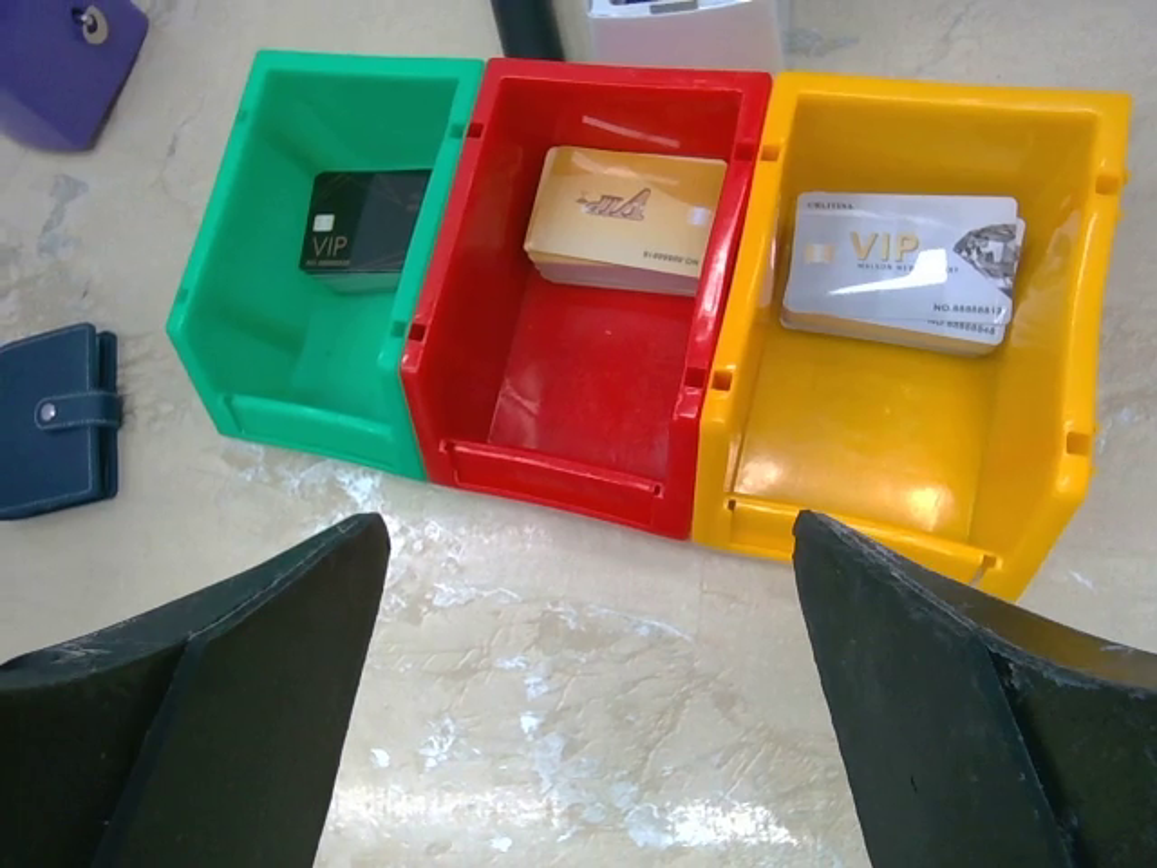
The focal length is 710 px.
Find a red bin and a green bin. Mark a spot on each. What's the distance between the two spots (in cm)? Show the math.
Red bin: at (555, 393), depth ≈ 34.6 cm
Green bin: at (291, 360), depth ≈ 38.1 cm
Difference across the image ≈ 14.5 cm
Depth difference = 38.1 - 34.6 = 3.5 cm
Straight-line distance = sqrt(difference across the image^2 + depth difference^2) = sqrt(14.5^2 + 3.5^2) = 14.9 cm
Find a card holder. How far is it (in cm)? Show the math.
Pixel: (58, 375)
Edge pixels: (60, 330), (60, 509)
Apparent span = 509 - 330 = 179 px
True span ≈ 10.6 cm
Distance from the camera = focal length * true span / apparent span = 710 * 10.6 / 179 = 42.0 cm
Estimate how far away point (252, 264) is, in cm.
34.1
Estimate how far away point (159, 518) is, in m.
0.393
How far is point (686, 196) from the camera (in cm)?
31.6
